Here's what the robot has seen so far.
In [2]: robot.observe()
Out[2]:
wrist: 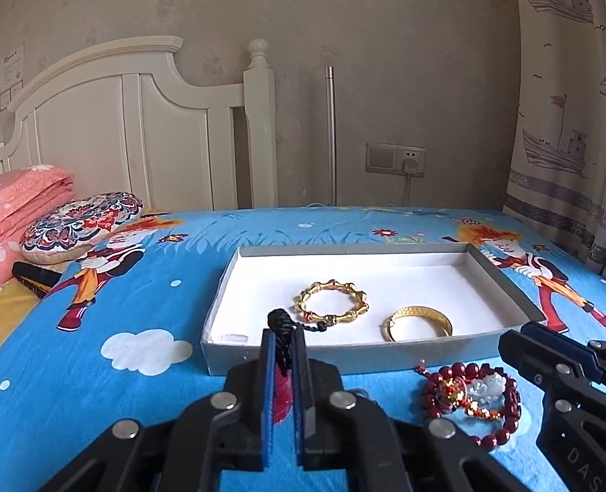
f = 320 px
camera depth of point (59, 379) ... 196 millimeters
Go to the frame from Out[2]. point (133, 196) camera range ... 816 millimeters
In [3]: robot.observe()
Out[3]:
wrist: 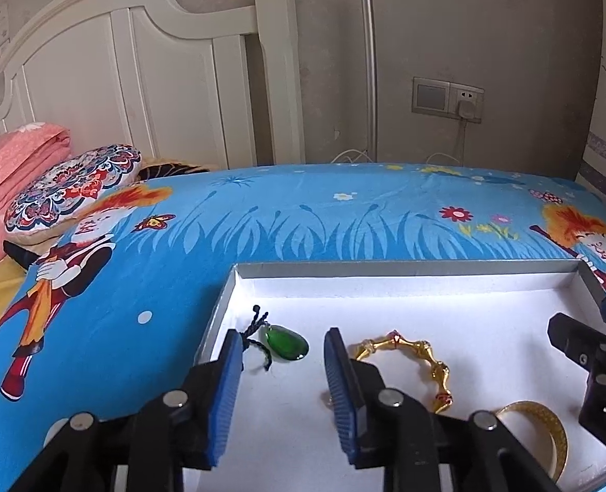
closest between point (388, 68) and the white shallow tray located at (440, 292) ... the white shallow tray located at (440, 292)
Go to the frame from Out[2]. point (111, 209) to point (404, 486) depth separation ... 650 millimeters
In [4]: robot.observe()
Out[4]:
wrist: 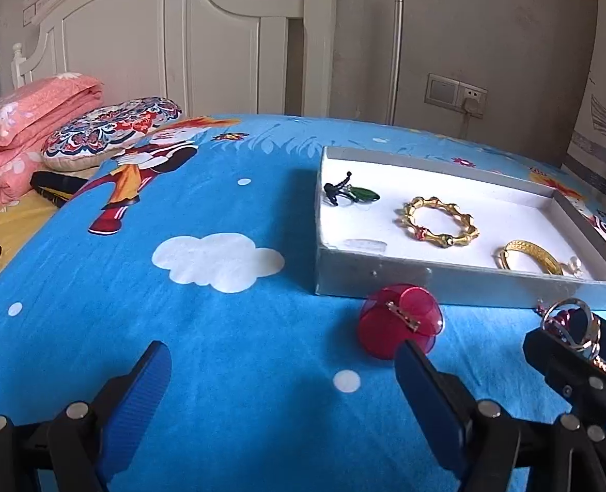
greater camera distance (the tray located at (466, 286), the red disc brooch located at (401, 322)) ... the tray
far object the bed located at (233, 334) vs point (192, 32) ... point (192, 32)
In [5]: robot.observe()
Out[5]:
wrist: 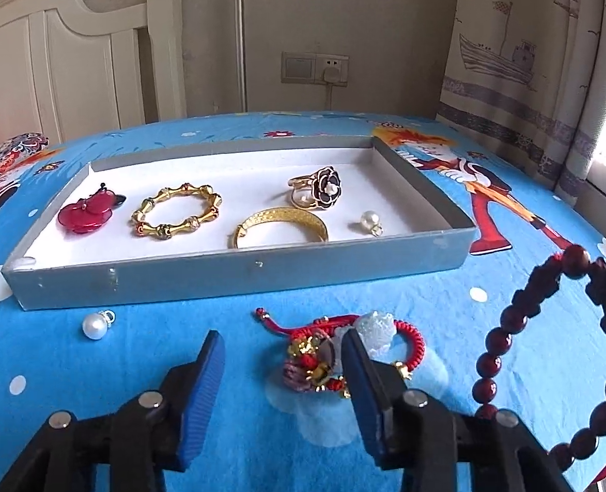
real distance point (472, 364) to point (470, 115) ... 561 millimeters
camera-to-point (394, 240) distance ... 167 millimeters
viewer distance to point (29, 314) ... 143 millimeters
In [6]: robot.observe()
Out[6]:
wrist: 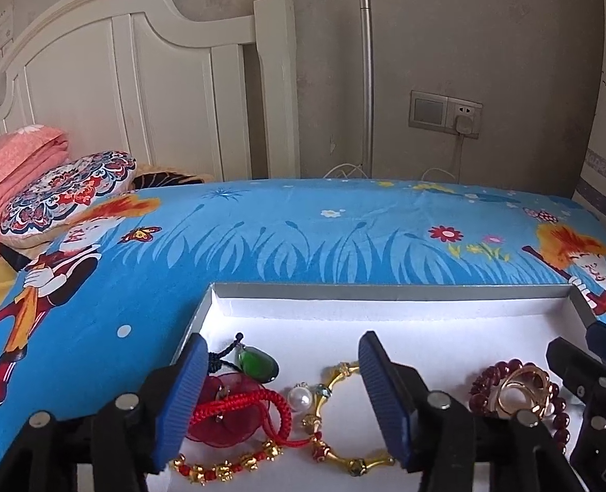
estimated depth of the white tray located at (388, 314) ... 210 millimeters
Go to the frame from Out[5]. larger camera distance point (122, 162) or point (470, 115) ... point (470, 115)
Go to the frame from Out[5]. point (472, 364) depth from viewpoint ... 137 millimeters
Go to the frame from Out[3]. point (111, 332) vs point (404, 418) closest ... point (404, 418)
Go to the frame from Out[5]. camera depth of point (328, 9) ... 667 millimeters
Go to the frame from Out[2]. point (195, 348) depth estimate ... 251 millimeters
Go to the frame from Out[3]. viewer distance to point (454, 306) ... 209 millimeters
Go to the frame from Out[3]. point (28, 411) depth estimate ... 140 millimeters
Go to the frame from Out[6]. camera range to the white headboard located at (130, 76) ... 717 millimeters
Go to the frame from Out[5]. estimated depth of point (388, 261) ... 177 millimeters
